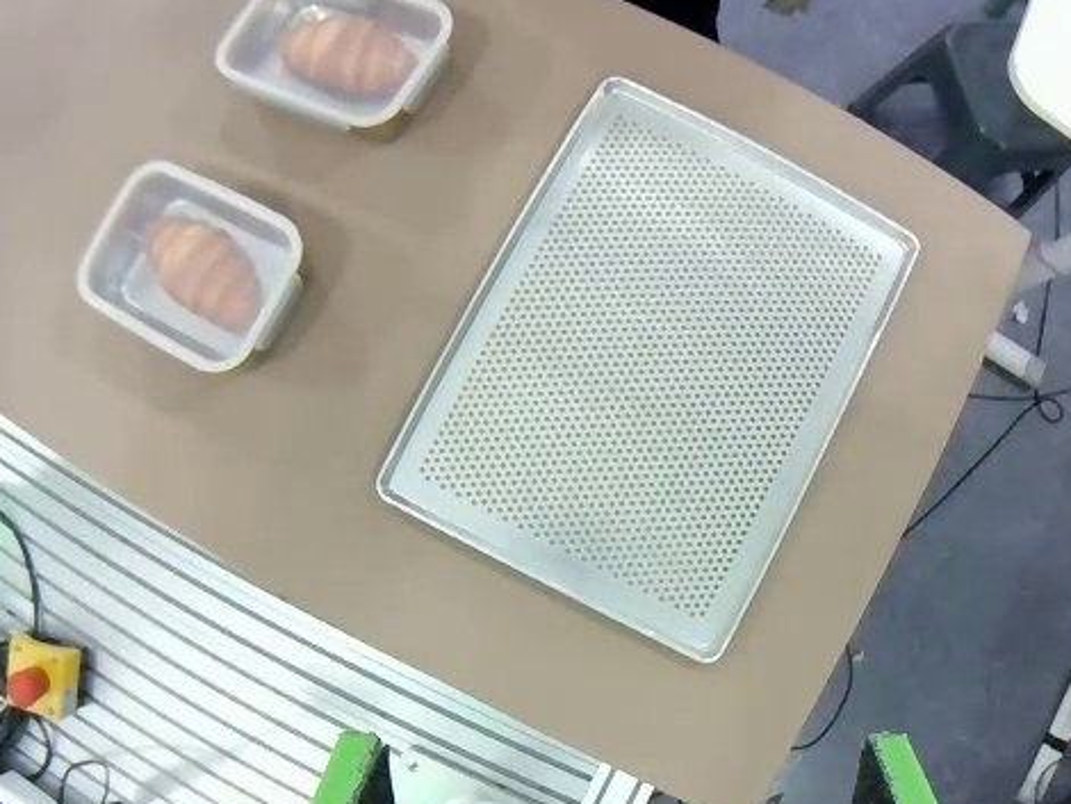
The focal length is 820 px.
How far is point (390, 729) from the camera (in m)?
0.779
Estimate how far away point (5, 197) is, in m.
0.605
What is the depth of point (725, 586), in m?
0.656
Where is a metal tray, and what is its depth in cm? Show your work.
Location: (655, 370)
Opposite edges: (486, 278), (823, 455)
Apparent span = sqrt((823 - 486)^2 + (455 - 278)^2) = 381 px
Actual span ≈ 30.9 cm
Depth = focal length * actual span / apparent span = 820 * 30.9 / 381 = 66.5 cm
